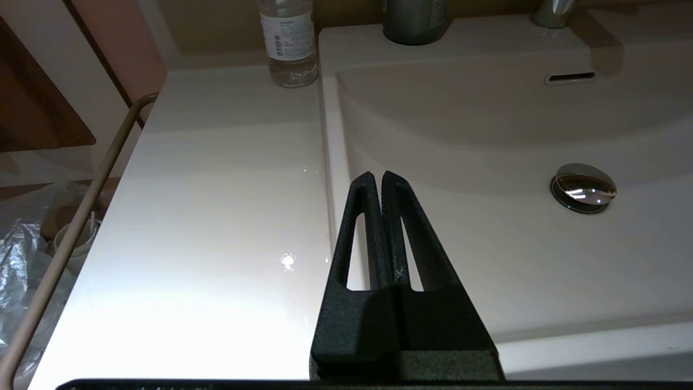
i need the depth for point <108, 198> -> 35.8cm.
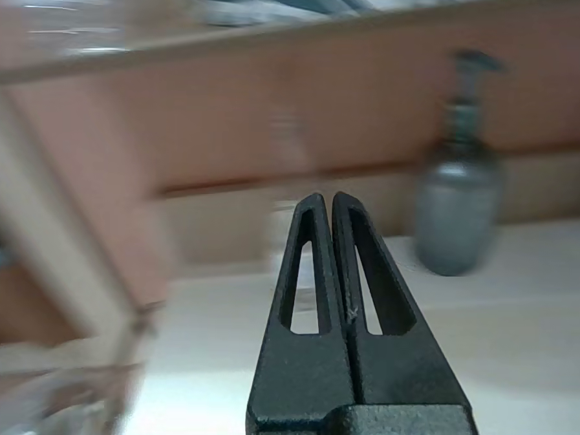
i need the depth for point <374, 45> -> 38.9cm.
